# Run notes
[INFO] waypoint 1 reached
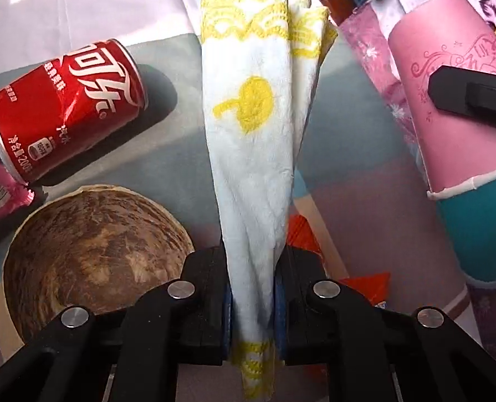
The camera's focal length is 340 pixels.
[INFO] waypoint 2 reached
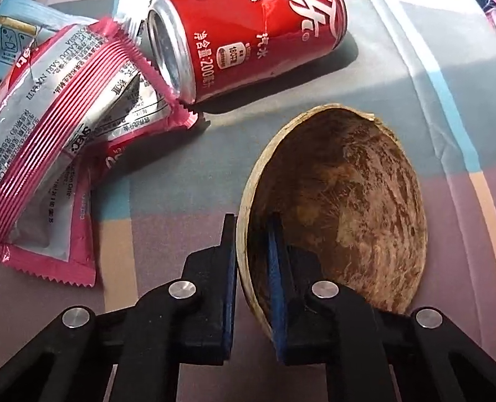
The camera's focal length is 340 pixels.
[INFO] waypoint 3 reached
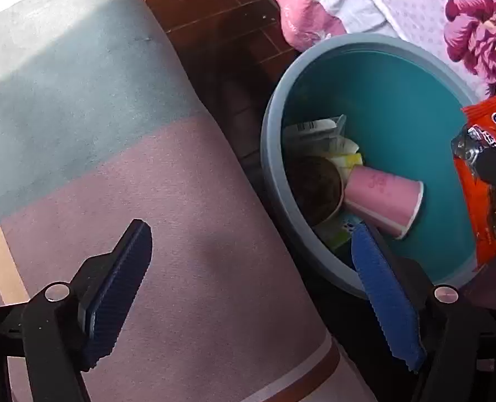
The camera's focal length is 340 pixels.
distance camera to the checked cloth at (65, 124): 159 millimetres
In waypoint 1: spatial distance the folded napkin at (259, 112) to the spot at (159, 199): 134 millimetres
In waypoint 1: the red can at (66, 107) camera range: 159 millimetres
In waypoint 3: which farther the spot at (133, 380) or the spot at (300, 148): the spot at (300, 148)
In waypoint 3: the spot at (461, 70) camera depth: 313 millimetres
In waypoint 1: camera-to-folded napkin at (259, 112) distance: 89 millimetres
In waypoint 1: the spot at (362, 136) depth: 270 millimetres
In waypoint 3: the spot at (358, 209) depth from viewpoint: 366 millimetres
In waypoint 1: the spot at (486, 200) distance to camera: 444 millimetres
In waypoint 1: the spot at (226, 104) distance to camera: 91 millimetres
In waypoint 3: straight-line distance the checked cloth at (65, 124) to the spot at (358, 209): 306 millimetres
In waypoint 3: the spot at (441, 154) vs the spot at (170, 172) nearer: the spot at (170, 172)
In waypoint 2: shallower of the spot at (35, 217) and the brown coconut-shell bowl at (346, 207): the spot at (35, 217)
